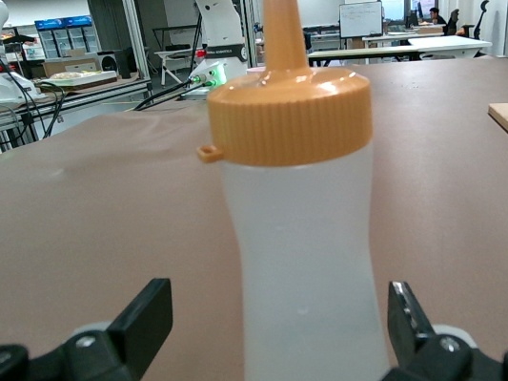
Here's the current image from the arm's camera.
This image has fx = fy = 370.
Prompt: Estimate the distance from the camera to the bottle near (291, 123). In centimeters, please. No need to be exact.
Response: From where the picture was taken, the bottle near (291, 123) is about 9 cm away.

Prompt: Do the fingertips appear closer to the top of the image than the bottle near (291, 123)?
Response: No.

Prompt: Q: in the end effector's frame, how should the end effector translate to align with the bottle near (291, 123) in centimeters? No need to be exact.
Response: To aim the arm at the bottle near (291, 123), jog it 1 cm right and 8 cm up.

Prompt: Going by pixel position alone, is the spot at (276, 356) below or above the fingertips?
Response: In the shot, the spot at (276, 356) is below the fingertips.

